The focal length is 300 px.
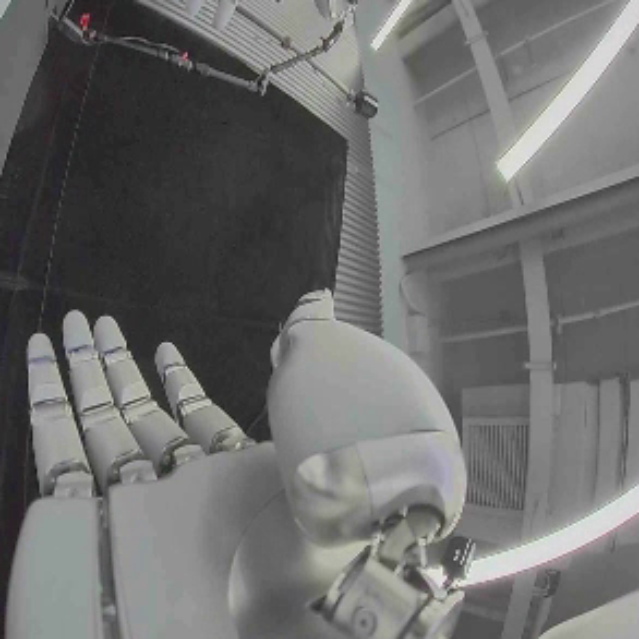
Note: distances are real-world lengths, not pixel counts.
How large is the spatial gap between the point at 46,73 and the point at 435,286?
2648 mm

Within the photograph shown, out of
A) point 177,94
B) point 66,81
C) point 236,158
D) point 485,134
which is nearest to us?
point 66,81

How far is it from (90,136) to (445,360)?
256.0cm

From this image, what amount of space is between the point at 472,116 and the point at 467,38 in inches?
25.43

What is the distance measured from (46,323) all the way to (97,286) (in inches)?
6.99

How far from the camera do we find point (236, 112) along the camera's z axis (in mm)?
944

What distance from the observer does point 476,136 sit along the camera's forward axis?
2424mm

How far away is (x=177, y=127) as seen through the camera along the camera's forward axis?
79.4 cm

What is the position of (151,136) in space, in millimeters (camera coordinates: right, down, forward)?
(-517, -459, 738)

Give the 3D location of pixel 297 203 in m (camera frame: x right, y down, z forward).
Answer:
(-0.086, -0.389, 1.194)

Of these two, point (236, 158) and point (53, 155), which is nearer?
point (53, 155)

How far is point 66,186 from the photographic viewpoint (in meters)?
0.579

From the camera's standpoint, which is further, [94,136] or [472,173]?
[472,173]

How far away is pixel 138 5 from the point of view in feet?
1.963

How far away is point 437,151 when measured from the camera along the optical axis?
104.87 inches

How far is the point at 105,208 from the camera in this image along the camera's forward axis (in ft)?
2.201

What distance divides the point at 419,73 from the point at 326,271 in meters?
2.549

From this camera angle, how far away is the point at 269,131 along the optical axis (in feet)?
3.468

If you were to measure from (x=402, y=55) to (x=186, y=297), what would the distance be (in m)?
3.148

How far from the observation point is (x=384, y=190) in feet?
6.727

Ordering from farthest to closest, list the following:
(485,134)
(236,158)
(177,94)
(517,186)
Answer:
(485,134) → (517,186) → (236,158) → (177,94)

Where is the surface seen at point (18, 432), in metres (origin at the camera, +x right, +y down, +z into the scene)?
(-0.780, 0.283, 0.498)
